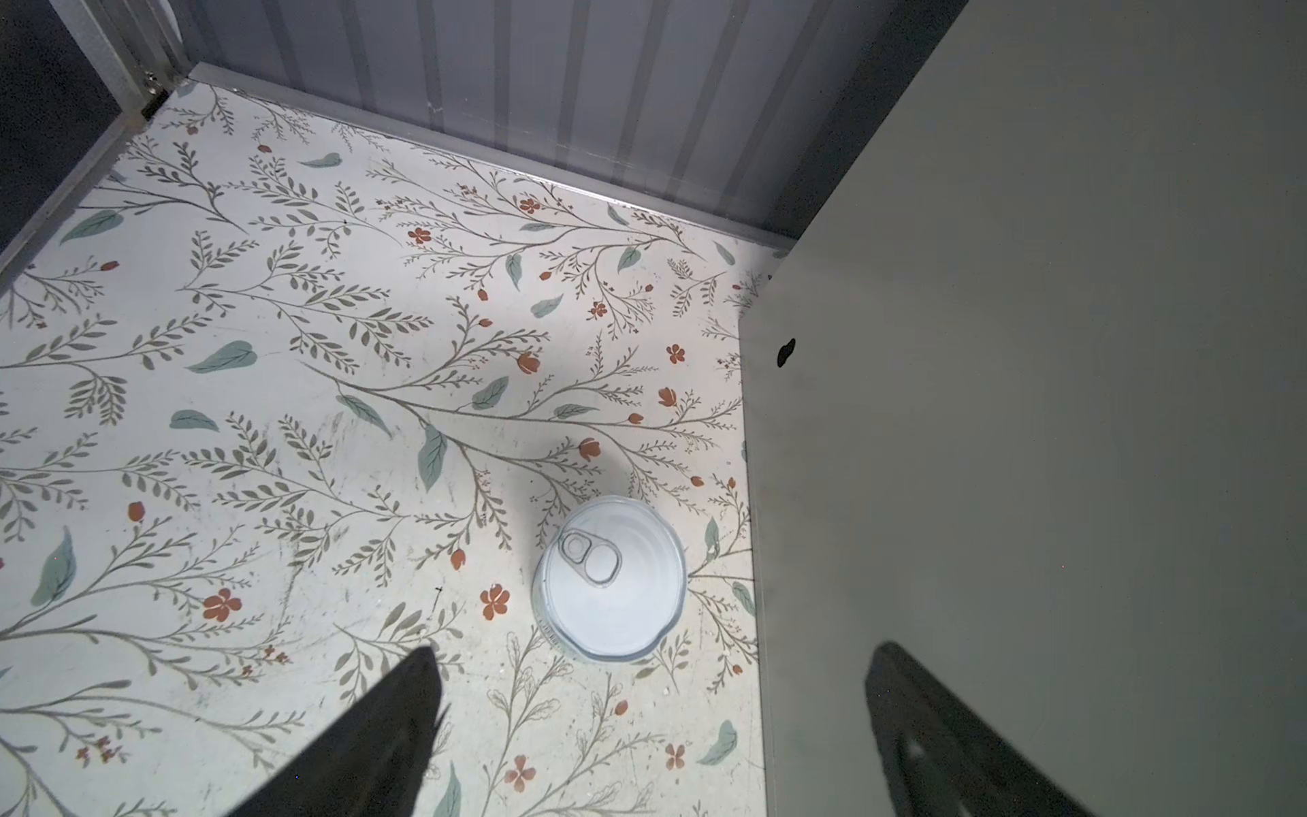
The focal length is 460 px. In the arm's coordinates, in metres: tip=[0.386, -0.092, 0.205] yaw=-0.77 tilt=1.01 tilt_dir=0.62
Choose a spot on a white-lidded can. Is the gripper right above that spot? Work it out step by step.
White-lidded can: at (610, 571)
Going straight down, the gripper lands at: (552, 685)
Gap right in the picture ≈ 0.017 m
Gap up in the picture ≈ 0.046 m
Picture right, in the arm's axes = (cos(yaw), sin(yaw)) = (cos(-0.77), sin(-0.77)) = (0.718, -0.696)
Picture up, in the arm's axes = (-sin(yaw), cos(yaw)) = (0.696, 0.718)
Move = gap right * picture right + gap up * picture up = 0.017 * (0.718, -0.696) + 0.046 * (0.696, 0.718) = (0.044, 0.021) m
Goal = tip + move = (0.386, -0.092) + (0.044, 0.021) = (0.430, -0.071) m
Length of the move = sqrt(0.044^2 + 0.021^2) = 0.049 m
Lined up (within 0.02 m)? 0.049 >= 0.02, so no
